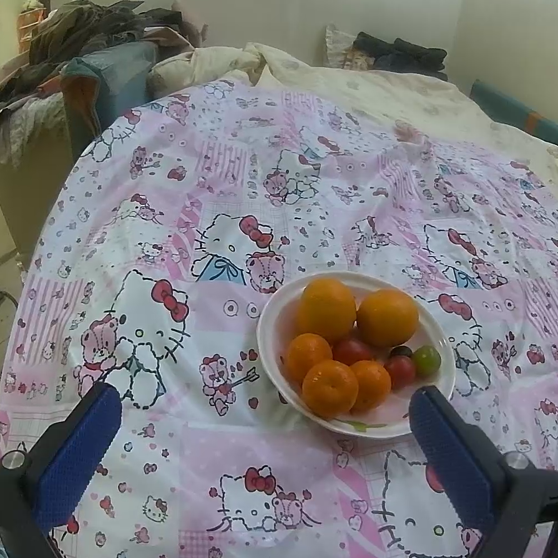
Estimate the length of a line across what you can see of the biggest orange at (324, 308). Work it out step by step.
Physical span ≈ 5.3 cm
Edges: (300, 300), (354, 318)
Span in pixels = sqrt((354 - 300)^2 + (318 - 300)^2) = 57 px
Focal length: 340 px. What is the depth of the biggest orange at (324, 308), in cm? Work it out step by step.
Depth = focal length * physical span / span in pixels = 340 * 5.3 / 57 = 31.6 cm
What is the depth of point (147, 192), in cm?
42.5
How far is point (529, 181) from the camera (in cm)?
67.4
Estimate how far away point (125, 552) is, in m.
0.16
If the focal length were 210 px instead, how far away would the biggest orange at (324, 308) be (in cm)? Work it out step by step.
Depth = focal length * physical span / span in pixels = 210 * 5.3 / 57 = 19.5 cm
